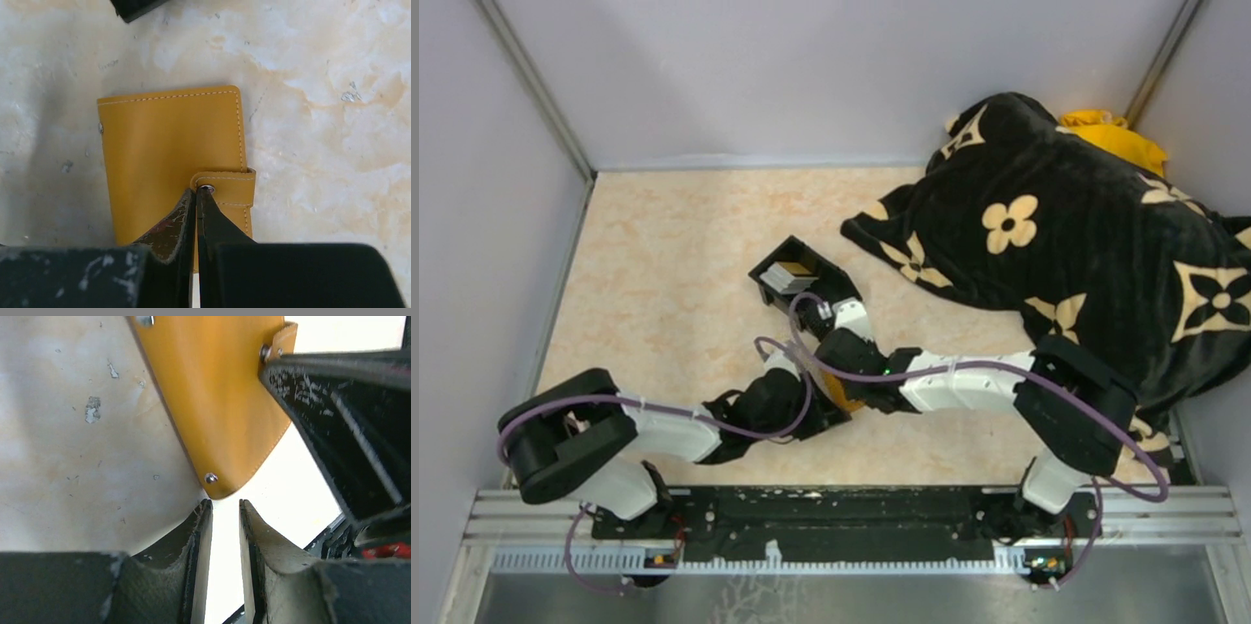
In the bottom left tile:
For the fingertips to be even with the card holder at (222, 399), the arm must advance 1.6 centimetres.
